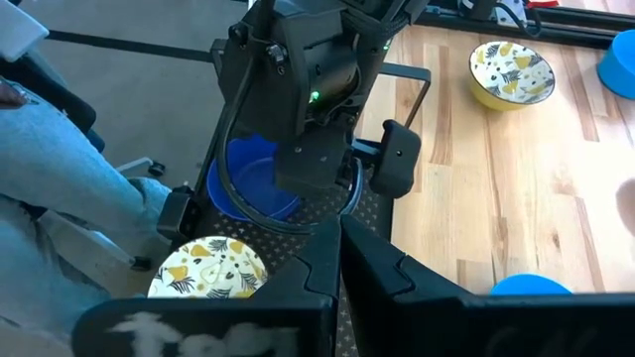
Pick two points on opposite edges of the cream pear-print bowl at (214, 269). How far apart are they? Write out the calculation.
Real size: about 10.3 cm
Edges: (160, 267), (264, 267)
Apparent size = 264 - 160 = 104 px
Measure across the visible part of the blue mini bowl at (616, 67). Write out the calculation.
Real size: about 8.9 cm
Edges: (616, 37), (616, 92)
Apparent size = 92 - 37 = 55 px
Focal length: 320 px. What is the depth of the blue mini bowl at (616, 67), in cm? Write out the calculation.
Depth = focal length * real size / apparent size = 320 * 8.9 / 55 = 51.8 cm
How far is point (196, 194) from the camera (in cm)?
40.5
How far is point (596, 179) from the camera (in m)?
0.445
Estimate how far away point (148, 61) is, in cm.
154.8
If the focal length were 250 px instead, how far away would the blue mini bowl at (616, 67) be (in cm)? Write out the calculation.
Depth = focal length * real size / apparent size = 250 * 8.9 / 55 = 40.5 cm
